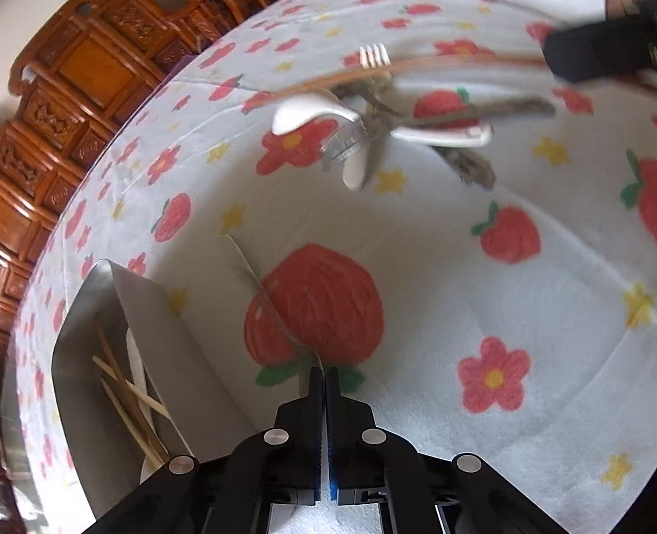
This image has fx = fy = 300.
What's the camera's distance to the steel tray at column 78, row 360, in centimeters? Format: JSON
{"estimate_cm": 18.5}
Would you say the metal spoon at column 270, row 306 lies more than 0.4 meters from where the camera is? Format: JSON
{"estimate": false}
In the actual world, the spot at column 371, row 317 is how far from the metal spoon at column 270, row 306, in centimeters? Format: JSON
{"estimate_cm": 5.9}
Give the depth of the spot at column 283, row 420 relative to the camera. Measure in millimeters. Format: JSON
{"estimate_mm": 87}
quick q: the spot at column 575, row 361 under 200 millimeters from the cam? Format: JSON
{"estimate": true}
